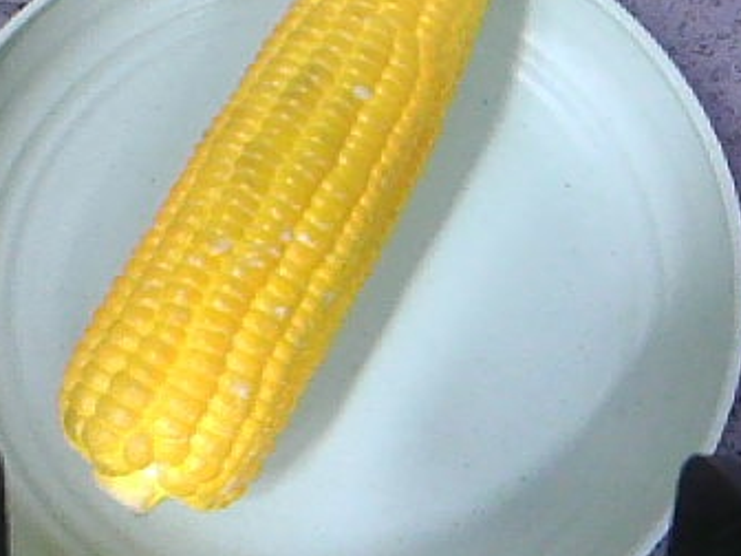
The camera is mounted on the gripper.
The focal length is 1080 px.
Determine how far the end effector tips are from the cob. No need to be exact.
~0.10 m
In this wrist-cam shot, is the white plate right of the fingers?
yes
